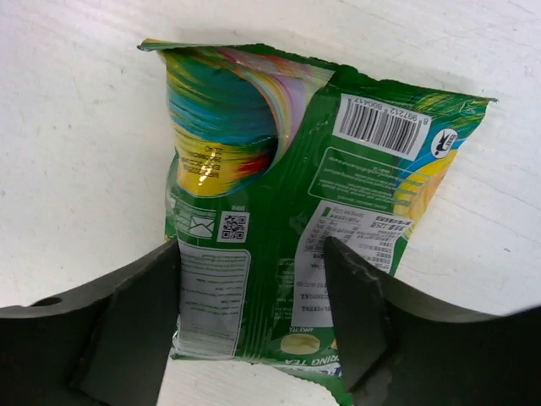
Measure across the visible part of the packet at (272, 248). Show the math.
Actual span ≈ 12.5 cm
Opposite edges: (246, 360), (318, 60)
Span in pixels = sqrt((318 - 246)^2 + (360 - 60)^2) = 309 px
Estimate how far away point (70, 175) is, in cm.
17.1
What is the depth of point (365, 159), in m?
0.122
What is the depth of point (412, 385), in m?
0.064
